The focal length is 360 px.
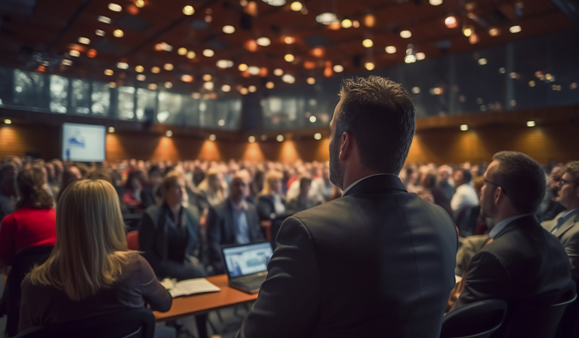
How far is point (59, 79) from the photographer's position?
14391mm

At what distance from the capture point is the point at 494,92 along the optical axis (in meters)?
12.0

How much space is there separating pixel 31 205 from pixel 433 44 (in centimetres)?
1219

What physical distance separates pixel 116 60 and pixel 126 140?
4.10 m

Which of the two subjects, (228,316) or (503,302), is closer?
(503,302)

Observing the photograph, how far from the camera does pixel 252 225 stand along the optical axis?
14.7 ft

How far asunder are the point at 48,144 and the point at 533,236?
1751 centimetres

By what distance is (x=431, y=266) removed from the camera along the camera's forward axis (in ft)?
3.25

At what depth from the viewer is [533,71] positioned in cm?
1120

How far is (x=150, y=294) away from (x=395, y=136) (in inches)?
58.7

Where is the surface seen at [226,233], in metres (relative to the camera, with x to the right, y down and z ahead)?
(-0.74, 0.76, 4.22)

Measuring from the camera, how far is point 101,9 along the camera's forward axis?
9.43m

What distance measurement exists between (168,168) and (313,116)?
10.2 m

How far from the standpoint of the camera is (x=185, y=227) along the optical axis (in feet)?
12.4

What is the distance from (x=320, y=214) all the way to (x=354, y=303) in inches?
8.9

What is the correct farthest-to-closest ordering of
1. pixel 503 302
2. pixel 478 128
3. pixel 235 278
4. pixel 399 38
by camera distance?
pixel 478 128 → pixel 399 38 → pixel 235 278 → pixel 503 302

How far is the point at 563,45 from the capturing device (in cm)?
1070

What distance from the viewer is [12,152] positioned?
1446 cm

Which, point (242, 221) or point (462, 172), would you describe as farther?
point (462, 172)

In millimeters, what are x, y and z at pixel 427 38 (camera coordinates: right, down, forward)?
(4335, -4130, 11344)

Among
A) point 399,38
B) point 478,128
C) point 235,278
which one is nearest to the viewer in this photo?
point 235,278

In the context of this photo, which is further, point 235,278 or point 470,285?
point 235,278

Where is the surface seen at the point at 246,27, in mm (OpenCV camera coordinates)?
(-1132, -3758, 9562)
